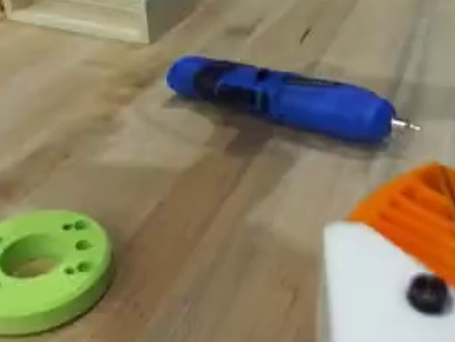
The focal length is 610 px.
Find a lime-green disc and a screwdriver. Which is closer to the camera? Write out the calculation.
Lime-green disc: pixel (30, 271), depth ≈ 37.1 cm
Screwdriver: pixel (320, 105), depth ≈ 48.9 cm
Compare the depths: 37.1 < 48.9
Closer to the camera: lime-green disc
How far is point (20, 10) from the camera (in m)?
0.692
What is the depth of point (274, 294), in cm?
36.7
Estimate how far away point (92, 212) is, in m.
0.424
